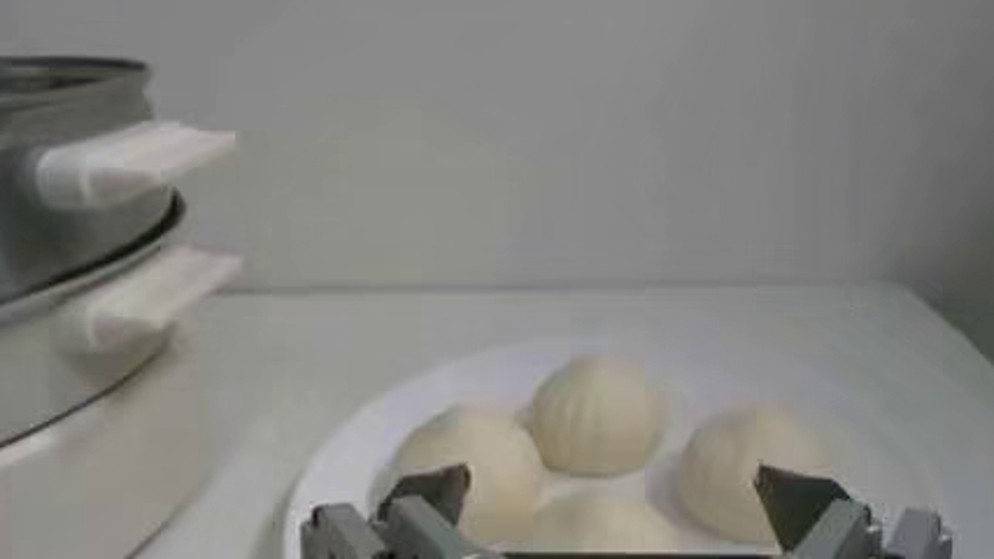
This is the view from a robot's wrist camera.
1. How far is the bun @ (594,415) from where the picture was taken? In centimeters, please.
40.2 cm
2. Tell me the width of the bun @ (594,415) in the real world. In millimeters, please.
75 mm
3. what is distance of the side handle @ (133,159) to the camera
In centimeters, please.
28.9 cm
